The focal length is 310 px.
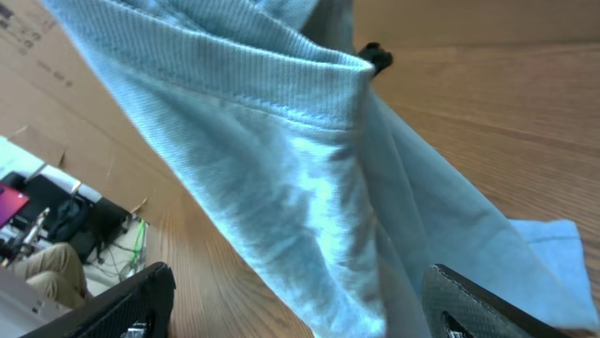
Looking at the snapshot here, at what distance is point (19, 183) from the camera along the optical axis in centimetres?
362.9

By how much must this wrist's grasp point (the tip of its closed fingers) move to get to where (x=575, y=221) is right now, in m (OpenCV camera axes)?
(0.258, 0.015, 0.184)

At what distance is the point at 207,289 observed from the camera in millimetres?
537

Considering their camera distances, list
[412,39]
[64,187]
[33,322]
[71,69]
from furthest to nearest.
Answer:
1. [64,187]
2. [71,69]
3. [412,39]
4. [33,322]

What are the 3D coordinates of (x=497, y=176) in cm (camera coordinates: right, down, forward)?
(23.4, 1.0, 35.3)

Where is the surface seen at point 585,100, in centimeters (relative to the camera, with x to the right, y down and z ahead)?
(33.2, -7.7, 34.8)

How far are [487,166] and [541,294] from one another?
17.4cm

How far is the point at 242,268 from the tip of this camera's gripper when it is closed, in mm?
456

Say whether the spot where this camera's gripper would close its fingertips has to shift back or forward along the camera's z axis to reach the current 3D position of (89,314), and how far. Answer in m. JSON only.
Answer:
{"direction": "back", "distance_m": 0.034}

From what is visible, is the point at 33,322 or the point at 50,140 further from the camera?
the point at 50,140

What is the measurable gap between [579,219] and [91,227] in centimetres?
442.4

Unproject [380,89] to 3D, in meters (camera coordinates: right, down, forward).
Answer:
(0.171, -0.161, 0.628)

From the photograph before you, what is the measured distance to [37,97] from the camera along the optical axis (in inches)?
30.52

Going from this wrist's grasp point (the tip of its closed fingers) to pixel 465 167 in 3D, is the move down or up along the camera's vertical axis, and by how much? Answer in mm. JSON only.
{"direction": "up", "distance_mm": 35}

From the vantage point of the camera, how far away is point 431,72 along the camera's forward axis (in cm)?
56.0

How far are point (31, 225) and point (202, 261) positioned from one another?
383.5 cm

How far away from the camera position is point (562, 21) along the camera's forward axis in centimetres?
40.1

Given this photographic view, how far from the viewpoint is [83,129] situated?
0.83 metres

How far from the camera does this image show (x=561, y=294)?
23.4 cm

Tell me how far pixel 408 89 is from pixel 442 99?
0.08 m

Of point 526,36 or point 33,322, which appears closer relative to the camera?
point 33,322

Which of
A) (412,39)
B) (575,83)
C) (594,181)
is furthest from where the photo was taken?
(412,39)

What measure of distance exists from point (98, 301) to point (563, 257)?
345 mm

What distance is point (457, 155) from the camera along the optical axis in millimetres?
406

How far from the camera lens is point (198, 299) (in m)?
0.54

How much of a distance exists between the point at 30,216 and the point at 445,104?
453.2 cm

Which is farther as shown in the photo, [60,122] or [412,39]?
[60,122]
